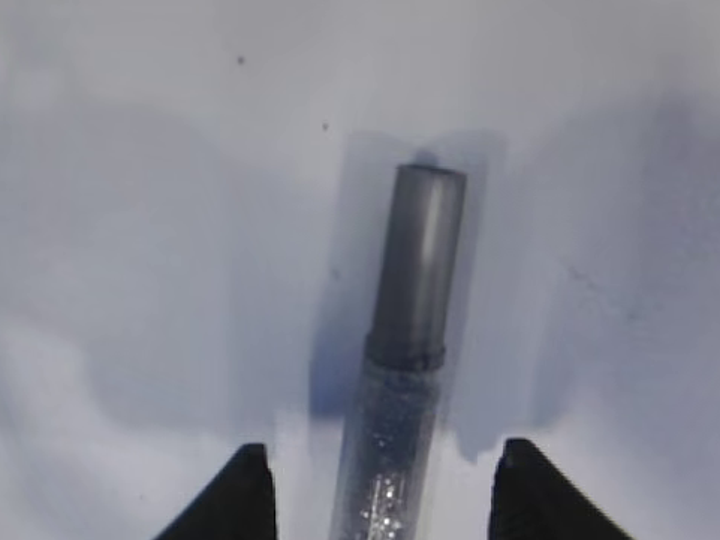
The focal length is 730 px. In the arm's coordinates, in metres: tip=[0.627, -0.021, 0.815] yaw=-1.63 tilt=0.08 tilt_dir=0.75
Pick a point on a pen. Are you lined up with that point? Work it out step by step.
Pen: at (391, 473)
Going straight down, the gripper lands at: (379, 439)
Gap right in the picture ≈ 0.002 m
Gap up in the picture ≈ -0.007 m
Picture right, in the arm's axes = (cos(yaw), sin(yaw)) = (cos(-1.63), sin(-1.63)) = (-0.059, -0.998)
Picture up, in the arm's axes = (-sin(yaw), cos(yaw)) = (0.998, -0.059)
Move = gap right × picture right + gap up × picture up = 0.002 × (-0.059, -0.998) + (-0.007) × (0.998, -0.059) = (-0.007, -0.002) m
New position = tip + move = (0.627, -0.021) + (-0.007, -0.002) = (0.620, -0.023) m
Length of the move = √((-0.007)² + (-0.002)²) = 0.007 m
Lined up (within 0.02 m)? 0.007 < 0.02, so yes
